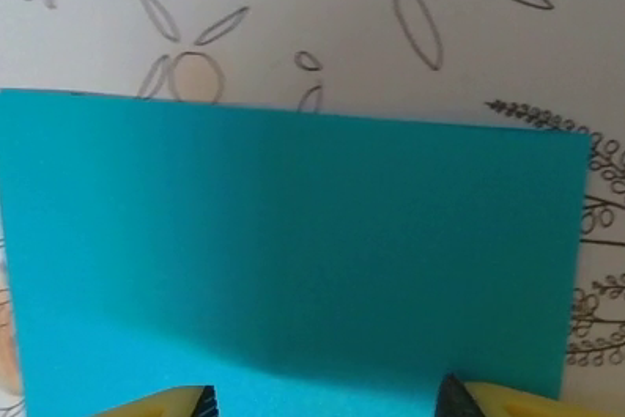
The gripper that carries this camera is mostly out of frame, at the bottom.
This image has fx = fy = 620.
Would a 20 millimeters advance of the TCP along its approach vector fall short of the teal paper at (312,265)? no
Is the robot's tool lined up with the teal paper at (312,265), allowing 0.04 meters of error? yes
